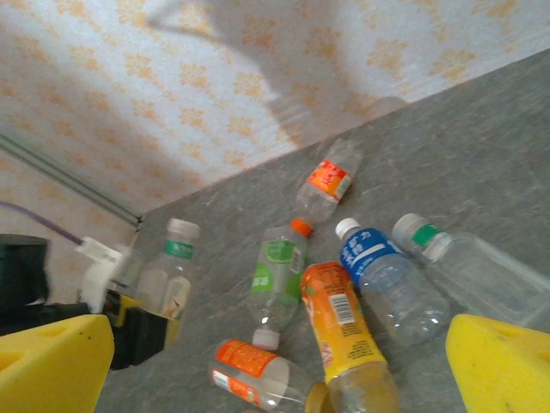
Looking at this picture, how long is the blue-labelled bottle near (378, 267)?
16.1 cm
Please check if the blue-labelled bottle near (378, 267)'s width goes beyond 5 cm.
yes
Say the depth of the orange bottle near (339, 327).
34.3 cm
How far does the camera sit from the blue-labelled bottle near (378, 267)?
35.0 cm
